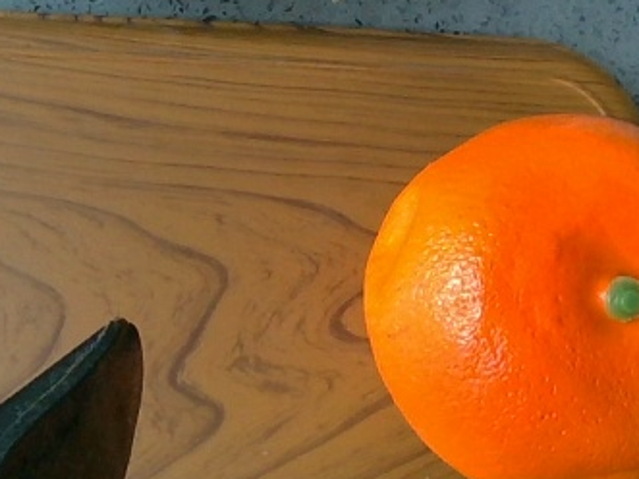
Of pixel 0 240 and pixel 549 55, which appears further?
pixel 549 55

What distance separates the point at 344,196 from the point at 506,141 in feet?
0.18

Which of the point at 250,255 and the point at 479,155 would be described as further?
the point at 250,255

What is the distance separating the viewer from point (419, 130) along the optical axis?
0.19 meters

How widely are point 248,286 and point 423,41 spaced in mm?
79

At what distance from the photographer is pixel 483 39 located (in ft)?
0.67

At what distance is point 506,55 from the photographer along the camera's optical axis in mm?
201

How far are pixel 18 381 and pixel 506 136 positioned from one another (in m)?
0.12

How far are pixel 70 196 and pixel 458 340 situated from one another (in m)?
0.10

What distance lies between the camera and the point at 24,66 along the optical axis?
0.19 m

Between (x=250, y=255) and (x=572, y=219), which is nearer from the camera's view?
(x=572, y=219)

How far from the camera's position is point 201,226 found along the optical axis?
0.18 m

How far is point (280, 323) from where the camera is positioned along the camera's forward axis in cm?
18.2

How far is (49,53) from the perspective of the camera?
187 millimetres

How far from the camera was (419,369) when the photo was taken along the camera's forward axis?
5.35 inches

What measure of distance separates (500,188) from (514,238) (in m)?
0.01

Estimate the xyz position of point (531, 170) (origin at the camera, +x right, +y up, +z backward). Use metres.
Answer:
(0.038, 0.012, -0.134)

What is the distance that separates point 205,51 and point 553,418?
120 mm

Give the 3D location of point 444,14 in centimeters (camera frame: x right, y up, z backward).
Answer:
(3.5, 6.3, -21.1)

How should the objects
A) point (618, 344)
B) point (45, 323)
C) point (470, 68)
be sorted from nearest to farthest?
point (618, 344) → point (45, 323) → point (470, 68)

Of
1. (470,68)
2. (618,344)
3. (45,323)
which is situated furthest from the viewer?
(470,68)

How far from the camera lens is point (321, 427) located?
0.590 feet

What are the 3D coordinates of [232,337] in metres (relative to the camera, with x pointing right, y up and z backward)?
(-0.020, -0.022, -0.181)
